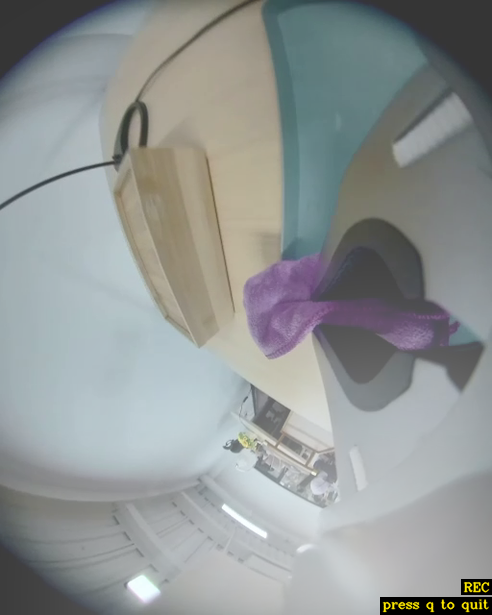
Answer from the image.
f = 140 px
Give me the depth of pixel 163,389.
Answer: ~83 centimeters.
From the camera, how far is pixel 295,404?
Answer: ~26 centimeters.
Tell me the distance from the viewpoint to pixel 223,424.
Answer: ~175 centimeters.
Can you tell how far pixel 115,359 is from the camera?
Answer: ~56 centimeters.
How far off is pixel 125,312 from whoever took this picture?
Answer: ~55 centimeters.
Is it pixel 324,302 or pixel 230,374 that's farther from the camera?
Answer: Pixel 230,374.
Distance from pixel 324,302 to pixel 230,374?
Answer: ~150 centimeters.
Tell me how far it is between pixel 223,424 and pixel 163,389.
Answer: ~147 centimeters.
